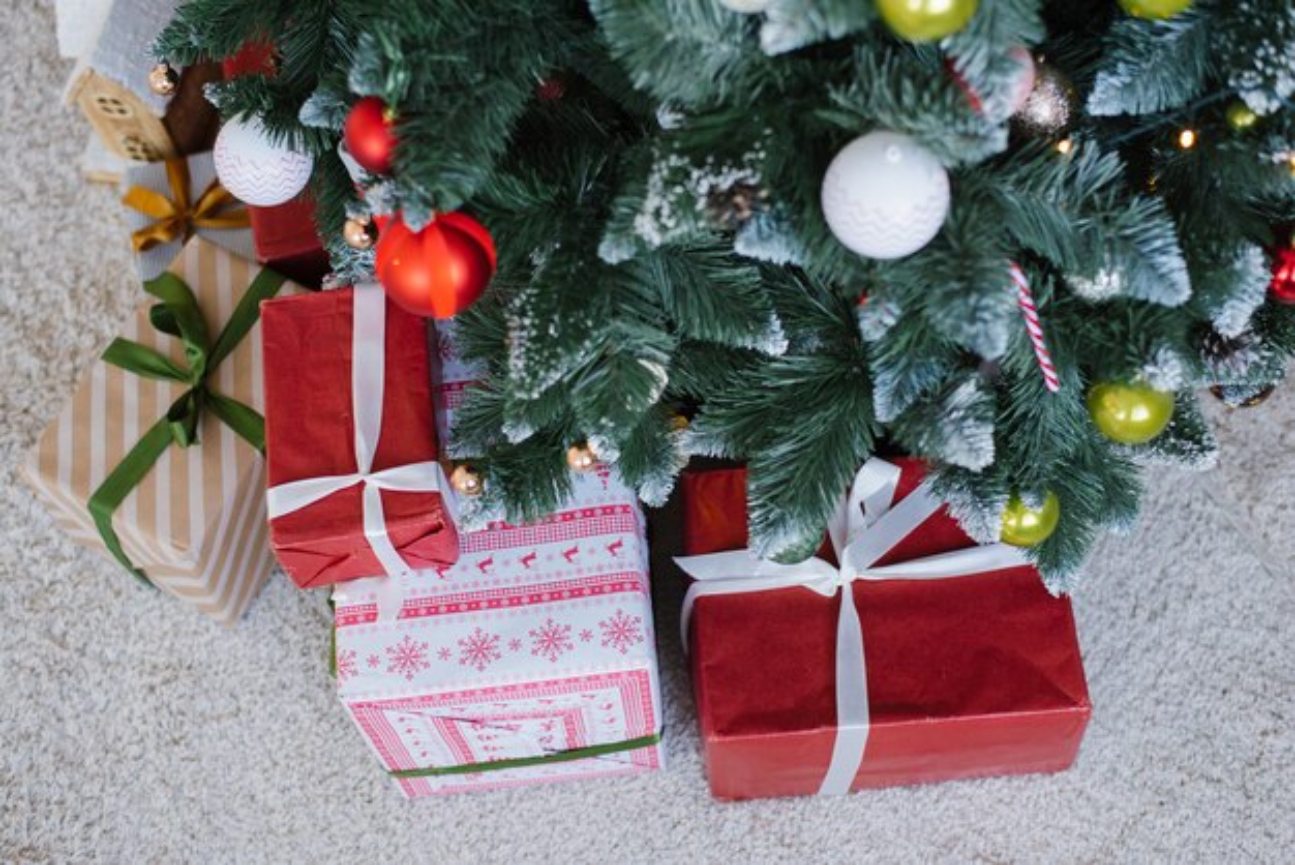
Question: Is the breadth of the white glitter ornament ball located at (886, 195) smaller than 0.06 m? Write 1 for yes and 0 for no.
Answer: 0

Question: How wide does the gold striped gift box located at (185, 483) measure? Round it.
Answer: Approx. 0.2 m

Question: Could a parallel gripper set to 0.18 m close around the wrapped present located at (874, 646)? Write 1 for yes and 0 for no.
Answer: 0

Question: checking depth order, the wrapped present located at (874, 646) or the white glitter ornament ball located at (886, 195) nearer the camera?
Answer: The white glitter ornament ball

